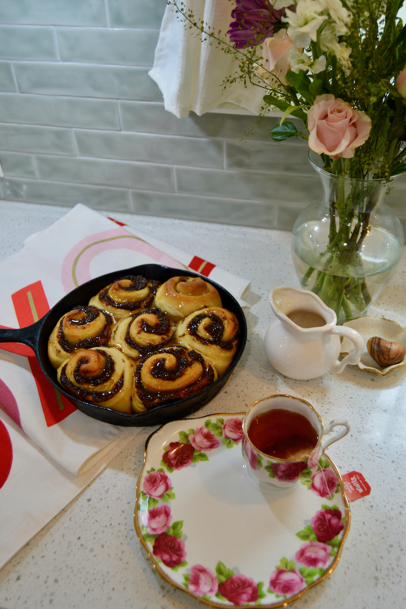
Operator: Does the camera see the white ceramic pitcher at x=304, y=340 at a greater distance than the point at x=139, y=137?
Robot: Nope.
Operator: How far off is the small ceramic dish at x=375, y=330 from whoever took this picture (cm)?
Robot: 73.9 cm.
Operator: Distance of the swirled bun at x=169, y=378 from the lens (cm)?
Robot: 62.5 cm.
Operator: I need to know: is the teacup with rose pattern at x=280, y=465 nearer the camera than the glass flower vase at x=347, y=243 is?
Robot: Yep.
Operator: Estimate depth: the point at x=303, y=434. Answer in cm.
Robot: 57.6 cm.
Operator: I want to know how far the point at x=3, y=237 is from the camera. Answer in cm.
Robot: 96.5 cm.
